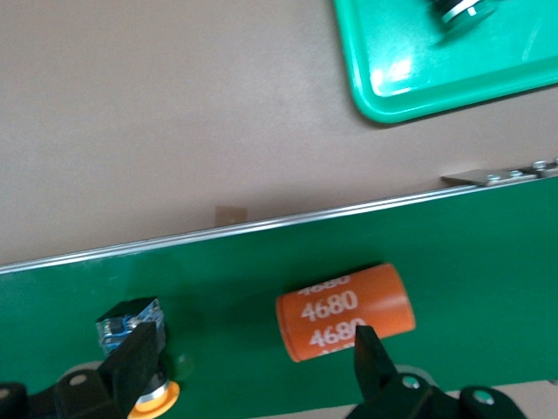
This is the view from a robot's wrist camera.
Prompt: please estimate depth for pixel column 19, row 340
Give it in cm.
Response: about 26.2 cm

Prompt: Determine the distance from pixel column 192, row 317 to pixel column 317, row 297. Give it in cm.
Response: about 9.9 cm

Prompt: Which is further off, pixel column 317, row 297 or pixel column 383, row 94?
Response: pixel column 383, row 94

Prompt: Out of pixel column 192, row 317 and pixel column 207, row 222, which one is the farther away?
Response: pixel column 207, row 222

Prompt: How far do you reckon pixel column 207, row 222 is from pixel column 208, row 29 (cm)?
Response: about 16.5 cm

Prompt: Camera-to-pixel column 499, row 152 range (cm)?
Response: about 28.6 cm

